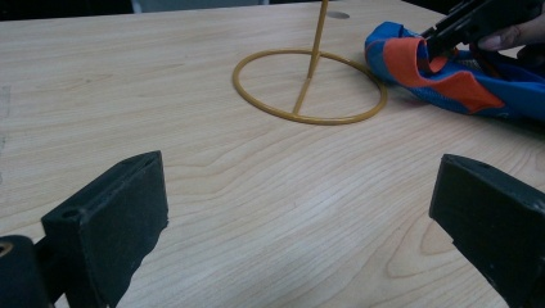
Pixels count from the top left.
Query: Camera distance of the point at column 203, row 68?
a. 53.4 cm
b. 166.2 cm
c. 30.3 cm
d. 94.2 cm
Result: c
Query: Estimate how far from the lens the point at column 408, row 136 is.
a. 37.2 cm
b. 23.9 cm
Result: b
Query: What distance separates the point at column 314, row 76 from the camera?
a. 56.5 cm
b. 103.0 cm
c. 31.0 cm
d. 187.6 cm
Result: c
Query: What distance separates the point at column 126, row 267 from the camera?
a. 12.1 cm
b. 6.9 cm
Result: b
